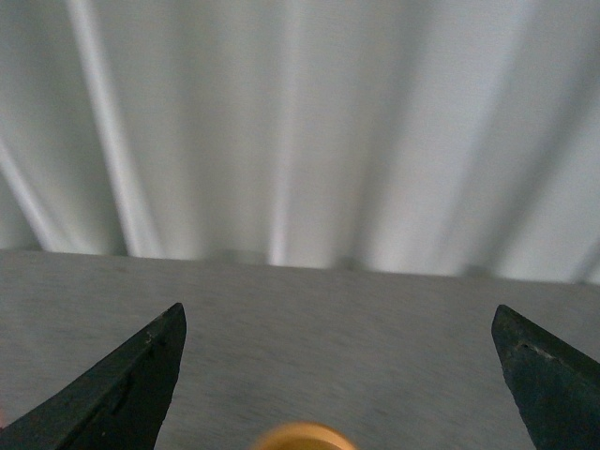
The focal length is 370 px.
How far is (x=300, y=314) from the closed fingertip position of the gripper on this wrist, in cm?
38.4

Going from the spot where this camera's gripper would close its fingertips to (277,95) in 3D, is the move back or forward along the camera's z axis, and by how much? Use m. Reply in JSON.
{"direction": "forward", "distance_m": 0.280}

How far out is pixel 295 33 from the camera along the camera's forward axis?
323mm

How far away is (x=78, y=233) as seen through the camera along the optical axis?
50.8cm

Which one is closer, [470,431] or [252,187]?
[470,431]

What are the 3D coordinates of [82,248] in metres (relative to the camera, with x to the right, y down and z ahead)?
(-0.311, 0.027, 0.527)

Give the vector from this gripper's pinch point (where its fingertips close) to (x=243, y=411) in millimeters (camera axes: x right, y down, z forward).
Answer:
(-66, 162, 278)

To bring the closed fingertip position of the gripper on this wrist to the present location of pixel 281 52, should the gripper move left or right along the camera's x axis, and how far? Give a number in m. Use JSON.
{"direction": "left", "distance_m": 0.026}

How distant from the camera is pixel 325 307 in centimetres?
48.6

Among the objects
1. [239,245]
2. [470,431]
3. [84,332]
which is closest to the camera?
[470,431]

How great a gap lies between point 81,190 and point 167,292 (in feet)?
0.554

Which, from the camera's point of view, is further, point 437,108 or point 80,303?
point 80,303

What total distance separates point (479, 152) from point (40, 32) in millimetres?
461

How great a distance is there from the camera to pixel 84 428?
0.199 ft

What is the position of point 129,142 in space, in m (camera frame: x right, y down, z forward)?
(-0.182, -0.093, 0.395)

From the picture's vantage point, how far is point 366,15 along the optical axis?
32.6 centimetres

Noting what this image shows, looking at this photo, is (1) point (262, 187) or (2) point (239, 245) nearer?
(1) point (262, 187)

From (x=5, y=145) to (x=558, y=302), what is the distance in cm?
71.4

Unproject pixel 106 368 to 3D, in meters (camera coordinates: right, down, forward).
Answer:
(-0.038, 0.027, 0.073)

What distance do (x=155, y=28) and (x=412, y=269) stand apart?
426 millimetres

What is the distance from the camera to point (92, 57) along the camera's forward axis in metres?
0.331

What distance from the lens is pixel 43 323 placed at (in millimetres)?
447

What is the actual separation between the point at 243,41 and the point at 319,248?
0.897 feet

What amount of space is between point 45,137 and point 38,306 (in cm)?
21.1

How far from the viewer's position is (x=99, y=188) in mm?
486

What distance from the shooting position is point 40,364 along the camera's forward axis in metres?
0.408

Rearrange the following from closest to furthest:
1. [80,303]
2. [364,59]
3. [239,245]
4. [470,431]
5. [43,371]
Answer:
[364,59] < [470,431] < [43,371] < [80,303] < [239,245]
